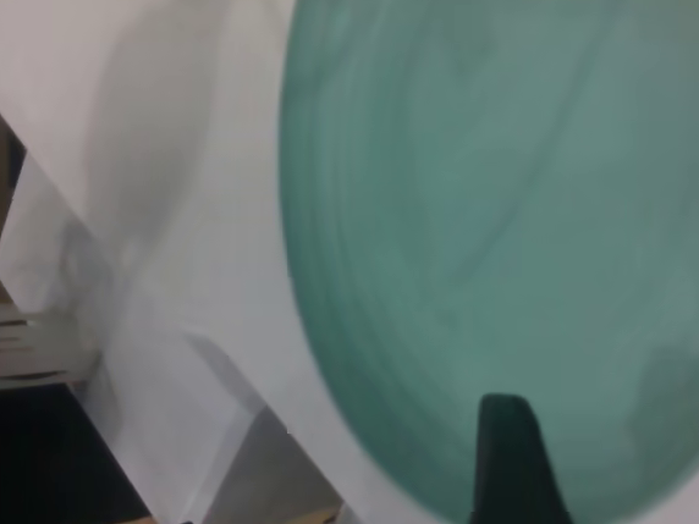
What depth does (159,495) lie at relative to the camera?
1088 millimetres

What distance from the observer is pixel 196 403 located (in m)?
1.029

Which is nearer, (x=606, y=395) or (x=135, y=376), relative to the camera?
(x=606, y=395)

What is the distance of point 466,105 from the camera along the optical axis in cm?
32.3

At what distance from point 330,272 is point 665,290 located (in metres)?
0.164

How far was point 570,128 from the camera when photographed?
0.953ft

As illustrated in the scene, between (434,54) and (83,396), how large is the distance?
3.456 ft

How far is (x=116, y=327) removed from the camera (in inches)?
45.90

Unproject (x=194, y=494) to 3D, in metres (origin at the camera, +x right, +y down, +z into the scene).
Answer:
(-0.212, 0.319, 1.028)

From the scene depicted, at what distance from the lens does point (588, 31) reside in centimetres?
28.6

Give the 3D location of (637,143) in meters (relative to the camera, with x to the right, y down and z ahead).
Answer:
(0.106, -0.044, 0.274)

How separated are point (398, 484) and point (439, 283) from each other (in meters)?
0.096

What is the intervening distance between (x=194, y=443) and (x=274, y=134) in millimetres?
723

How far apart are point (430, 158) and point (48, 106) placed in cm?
36.0

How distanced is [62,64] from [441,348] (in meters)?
0.385

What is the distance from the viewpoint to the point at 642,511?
271 mm

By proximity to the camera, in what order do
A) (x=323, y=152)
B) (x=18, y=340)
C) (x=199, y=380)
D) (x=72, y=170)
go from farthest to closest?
(x=18, y=340) > (x=199, y=380) > (x=72, y=170) > (x=323, y=152)

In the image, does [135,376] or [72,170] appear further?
[135,376]

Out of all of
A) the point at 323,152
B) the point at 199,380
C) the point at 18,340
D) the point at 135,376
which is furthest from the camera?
the point at 18,340

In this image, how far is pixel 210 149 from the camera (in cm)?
44.2

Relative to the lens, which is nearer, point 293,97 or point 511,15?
point 511,15

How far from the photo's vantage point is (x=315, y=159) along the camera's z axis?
0.382 metres

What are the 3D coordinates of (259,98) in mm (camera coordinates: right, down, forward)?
(-50, -91, 414)
